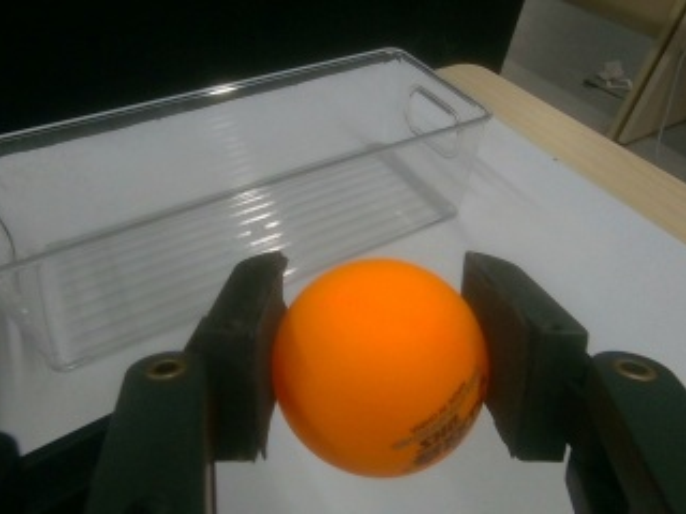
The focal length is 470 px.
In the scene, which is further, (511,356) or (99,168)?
(99,168)

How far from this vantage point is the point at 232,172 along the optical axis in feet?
1.022

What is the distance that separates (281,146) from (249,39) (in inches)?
34.20

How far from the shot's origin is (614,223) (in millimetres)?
314

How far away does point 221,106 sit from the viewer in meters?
0.275

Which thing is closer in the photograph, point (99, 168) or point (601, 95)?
point (99, 168)

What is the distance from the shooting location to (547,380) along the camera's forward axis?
0.073 m

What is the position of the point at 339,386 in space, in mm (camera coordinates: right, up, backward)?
(-1, -21, -75)

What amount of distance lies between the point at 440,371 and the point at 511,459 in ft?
0.514

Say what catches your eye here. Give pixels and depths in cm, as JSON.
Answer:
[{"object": "ball", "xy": [378, 363], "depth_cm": 7.4}]

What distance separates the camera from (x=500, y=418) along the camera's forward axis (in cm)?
8.1

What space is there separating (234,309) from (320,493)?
14.3 cm

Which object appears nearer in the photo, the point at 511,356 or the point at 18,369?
the point at 511,356

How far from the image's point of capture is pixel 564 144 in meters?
0.411

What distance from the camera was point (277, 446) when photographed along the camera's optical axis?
0.203 meters

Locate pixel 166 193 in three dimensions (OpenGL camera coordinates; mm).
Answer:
(-113, 41, -296)

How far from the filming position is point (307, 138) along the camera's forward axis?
325 mm

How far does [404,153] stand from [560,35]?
242.2 centimetres
